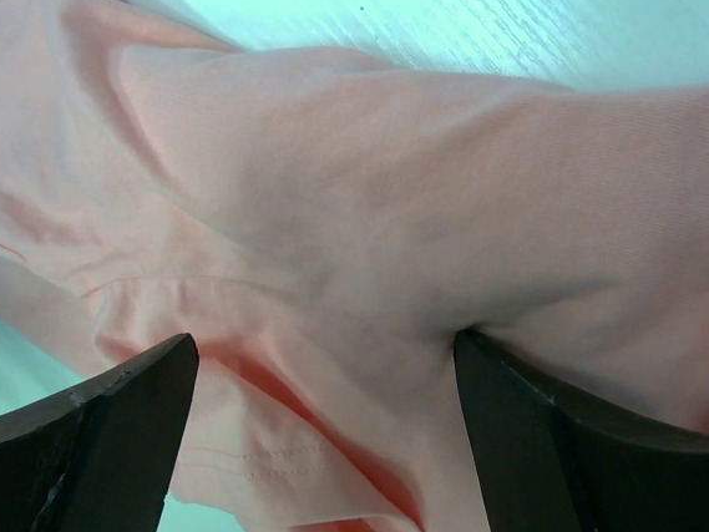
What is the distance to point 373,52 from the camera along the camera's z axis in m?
0.138

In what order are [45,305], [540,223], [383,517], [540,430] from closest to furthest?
[540,430]
[540,223]
[383,517]
[45,305]

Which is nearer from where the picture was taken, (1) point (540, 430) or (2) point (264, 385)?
(1) point (540, 430)

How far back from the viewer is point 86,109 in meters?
0.166

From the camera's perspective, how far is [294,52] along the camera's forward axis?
0.454 feet

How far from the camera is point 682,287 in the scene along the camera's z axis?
105 mm

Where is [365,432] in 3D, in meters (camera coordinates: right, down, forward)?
(0.004, 0.055, 0.162)

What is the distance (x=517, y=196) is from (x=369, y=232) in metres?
0.039

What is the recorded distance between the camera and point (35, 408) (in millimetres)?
89

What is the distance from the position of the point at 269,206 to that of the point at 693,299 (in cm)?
10.7

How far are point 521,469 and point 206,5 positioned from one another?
0.530 feet

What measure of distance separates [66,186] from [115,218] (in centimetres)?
2.7

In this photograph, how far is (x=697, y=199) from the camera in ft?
0.329

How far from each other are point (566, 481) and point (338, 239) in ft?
0.275

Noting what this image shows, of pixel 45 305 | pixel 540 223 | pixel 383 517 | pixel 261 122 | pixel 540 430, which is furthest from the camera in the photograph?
pixel 45 305

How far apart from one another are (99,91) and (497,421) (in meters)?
0.160

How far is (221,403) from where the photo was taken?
171mm

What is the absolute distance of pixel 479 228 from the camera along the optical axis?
11.8 centimetres

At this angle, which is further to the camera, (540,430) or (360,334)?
(360,334)

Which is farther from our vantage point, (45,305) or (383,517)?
(45,305)

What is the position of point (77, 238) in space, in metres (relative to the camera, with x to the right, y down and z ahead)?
(-0.111, -0.011, 0.194)

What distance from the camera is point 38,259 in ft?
0.665

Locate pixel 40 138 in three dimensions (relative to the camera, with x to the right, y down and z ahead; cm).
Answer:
(-12.3, -5.0, 19.0)
